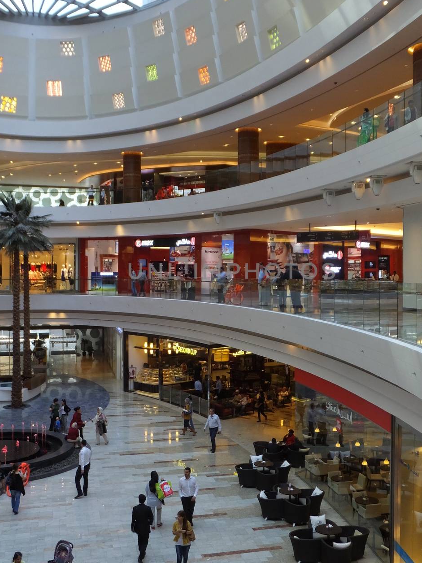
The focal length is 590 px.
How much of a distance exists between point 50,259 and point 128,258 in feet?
36.3

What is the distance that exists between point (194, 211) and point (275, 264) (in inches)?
171

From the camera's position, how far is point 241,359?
27209 millimetres

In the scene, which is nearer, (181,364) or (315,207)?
(315,207)

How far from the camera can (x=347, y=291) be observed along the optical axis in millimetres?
13244

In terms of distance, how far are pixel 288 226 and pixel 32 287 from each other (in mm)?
14796

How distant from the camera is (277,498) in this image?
14927 mm

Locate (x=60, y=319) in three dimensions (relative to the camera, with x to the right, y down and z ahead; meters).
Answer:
(-7.95, 1.99, 31.68)

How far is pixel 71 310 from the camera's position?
31102 millimetres

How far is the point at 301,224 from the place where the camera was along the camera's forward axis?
23.3 m

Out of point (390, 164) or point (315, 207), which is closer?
point (390, 164)

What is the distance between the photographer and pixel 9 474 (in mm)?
15513

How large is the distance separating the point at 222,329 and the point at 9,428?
9048mm

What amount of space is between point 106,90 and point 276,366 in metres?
16.4

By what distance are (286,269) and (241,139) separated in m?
6.07

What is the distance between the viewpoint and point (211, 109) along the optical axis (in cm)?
2556

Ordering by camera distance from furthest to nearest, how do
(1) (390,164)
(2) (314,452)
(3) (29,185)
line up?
(3) (29,185) > (2) (314,452) > (1) (390,164)

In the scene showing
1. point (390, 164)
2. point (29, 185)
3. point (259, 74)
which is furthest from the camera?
point (29, 185)

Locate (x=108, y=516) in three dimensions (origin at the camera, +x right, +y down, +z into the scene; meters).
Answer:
(-2.52, 5.79, 14.84)

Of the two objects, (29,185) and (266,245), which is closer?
(266,245)

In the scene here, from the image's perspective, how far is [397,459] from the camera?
12.6 meters

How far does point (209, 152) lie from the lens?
109 ft

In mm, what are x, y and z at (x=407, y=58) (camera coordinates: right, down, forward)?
(5377, -6075, 15878)
